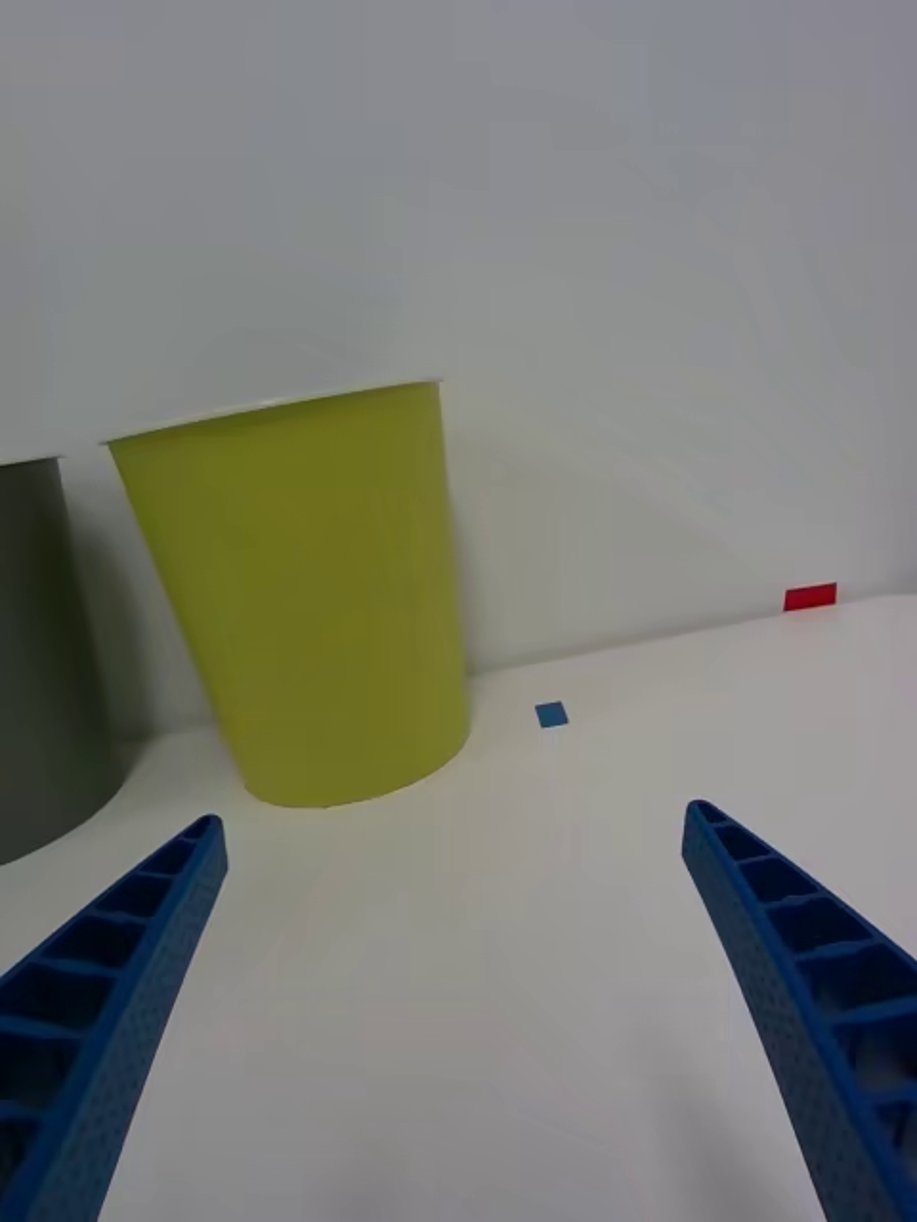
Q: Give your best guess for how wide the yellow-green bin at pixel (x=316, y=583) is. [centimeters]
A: around 16.7 cm
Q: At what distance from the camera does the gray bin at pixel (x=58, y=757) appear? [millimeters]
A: around 465 mm
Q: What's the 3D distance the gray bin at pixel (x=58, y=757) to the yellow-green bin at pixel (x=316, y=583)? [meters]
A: around 0.211 m
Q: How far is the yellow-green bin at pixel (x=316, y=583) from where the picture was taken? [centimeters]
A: around 40.6 cm
